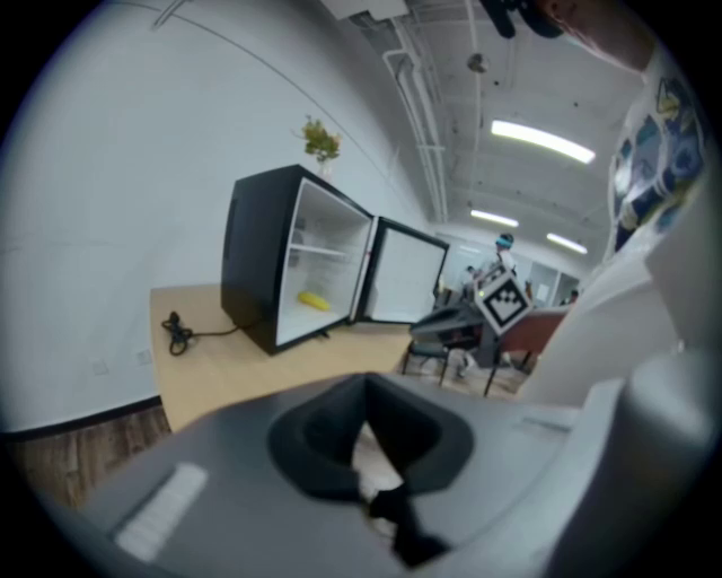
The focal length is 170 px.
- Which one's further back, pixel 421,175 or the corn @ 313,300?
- pixel 421,175
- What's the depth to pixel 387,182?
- 220.6 centimetres
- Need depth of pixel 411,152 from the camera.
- 263.4 centimetres
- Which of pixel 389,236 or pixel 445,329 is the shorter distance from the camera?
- pixel 445,329
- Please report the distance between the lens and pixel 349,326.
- 74.7 centimetres
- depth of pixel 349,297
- 72.3 centimetres
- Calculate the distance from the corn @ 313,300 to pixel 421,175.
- 425.1 centimetres
